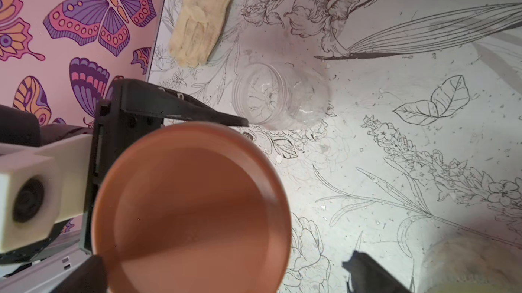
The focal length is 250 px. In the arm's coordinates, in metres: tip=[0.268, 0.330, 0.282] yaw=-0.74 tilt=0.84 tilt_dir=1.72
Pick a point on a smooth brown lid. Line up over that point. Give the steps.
Smooth brown lid: pixel (192, 233)
Spot straight below the gripper: (232, 268)
Gap right in the image ~ -0.013 m
Gap up in the image ~ 0.011 m
Image right, in the arm's axes = (cos(yaw), sin(yaw)) = (cos(-0.74), sin(-0.74)) = (0.738, -0.674)
Image up, in the arm's axes = (-sin(yaw), cos(yaw)) = (0.674, 0.738)
Move = gap right * image right + gap up * image up = -0.013 * (0.738, -0.674) + 0.011 * (0.674, 0.738) = (-0.002, 0.017) m
New position = tip + move = (0.268, 0.330) + (-0.002, 0.017) = (0.266, 0.347) m
Length of the move = sqrt((-0.002)**2 + 0.017**2) = 0.017 m
Lined up already (within 0.02 m)? 0.017 < 0.02, so yes
